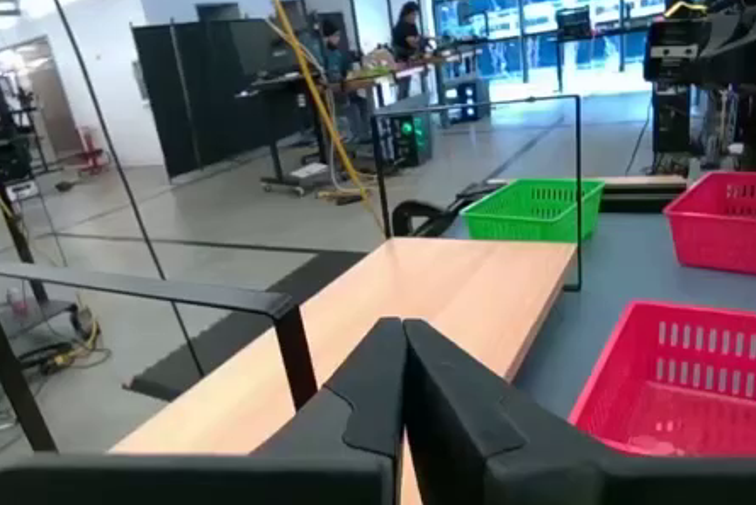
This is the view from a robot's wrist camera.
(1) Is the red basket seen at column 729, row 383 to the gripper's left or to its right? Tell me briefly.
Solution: The red basket seen at column 729, row 383? right.
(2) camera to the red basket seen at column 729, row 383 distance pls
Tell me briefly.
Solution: I'd say 349 mm.
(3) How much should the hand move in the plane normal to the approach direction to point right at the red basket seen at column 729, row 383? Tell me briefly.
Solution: Shift 232 mm to the right and 143 mm down.
